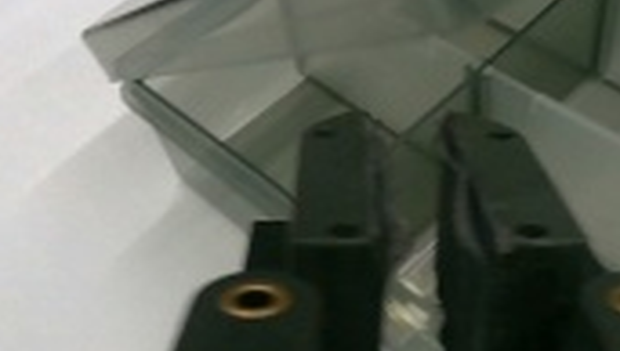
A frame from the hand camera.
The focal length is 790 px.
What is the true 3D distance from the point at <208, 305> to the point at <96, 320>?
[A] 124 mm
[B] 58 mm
A
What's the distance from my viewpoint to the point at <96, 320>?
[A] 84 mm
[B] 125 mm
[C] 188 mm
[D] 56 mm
C
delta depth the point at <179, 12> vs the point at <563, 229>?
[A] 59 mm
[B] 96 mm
B
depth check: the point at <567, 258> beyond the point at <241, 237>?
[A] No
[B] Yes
A
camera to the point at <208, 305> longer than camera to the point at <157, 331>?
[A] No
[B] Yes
A
